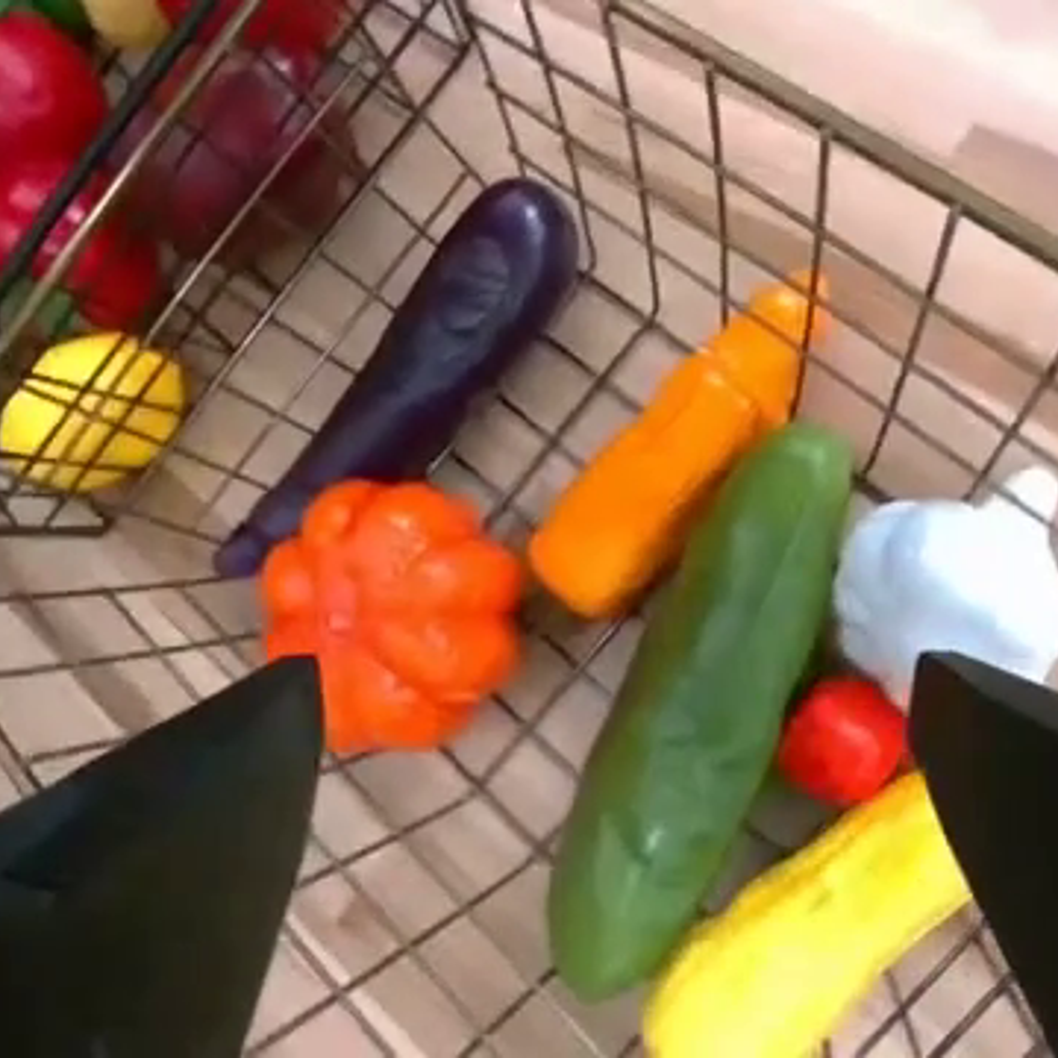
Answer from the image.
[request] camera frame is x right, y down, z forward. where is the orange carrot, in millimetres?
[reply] [43, -26, 274]
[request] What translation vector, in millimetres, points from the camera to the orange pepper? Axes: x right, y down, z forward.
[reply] [-42, 22, 263]
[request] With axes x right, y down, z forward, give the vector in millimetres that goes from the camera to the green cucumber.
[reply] [43, 46, 253]
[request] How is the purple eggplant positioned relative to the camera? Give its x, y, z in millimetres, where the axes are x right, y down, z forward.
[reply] [-32, -58, 300]
